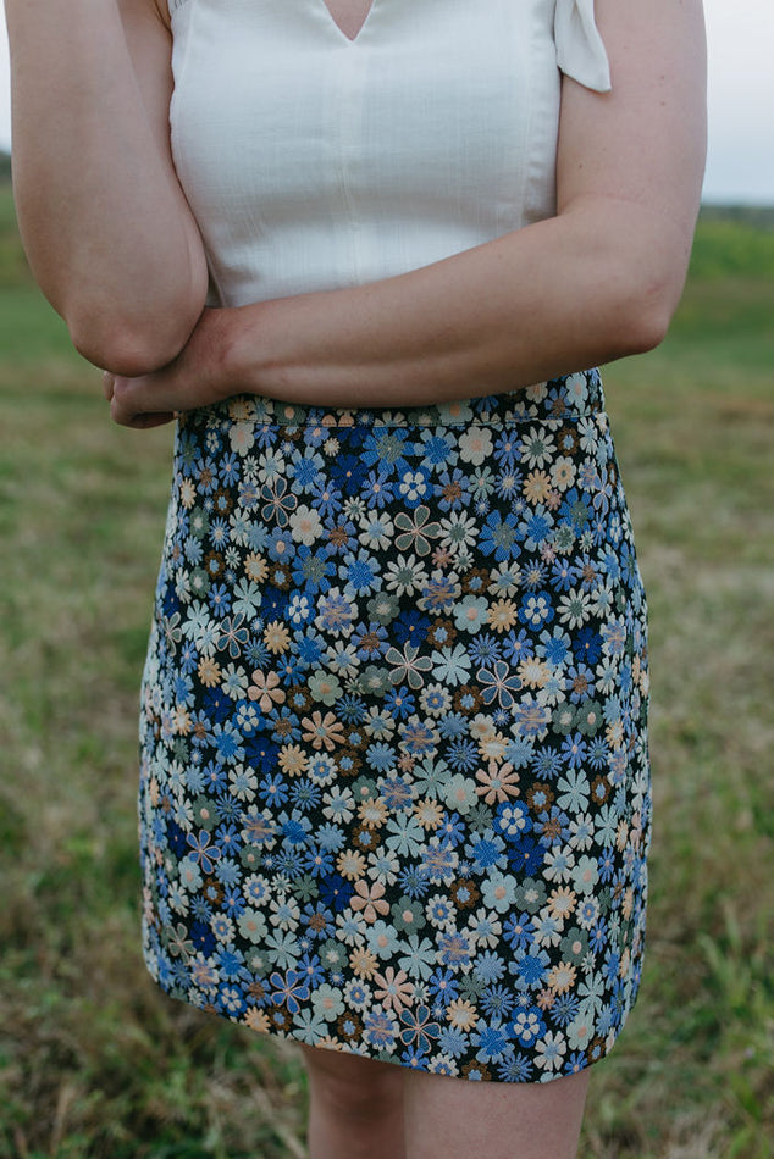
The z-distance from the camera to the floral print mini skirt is 1.151 m.
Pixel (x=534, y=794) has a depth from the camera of 1.148 m.
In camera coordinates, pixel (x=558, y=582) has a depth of 1.139 m.
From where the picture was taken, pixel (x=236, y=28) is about 1.151 m away.
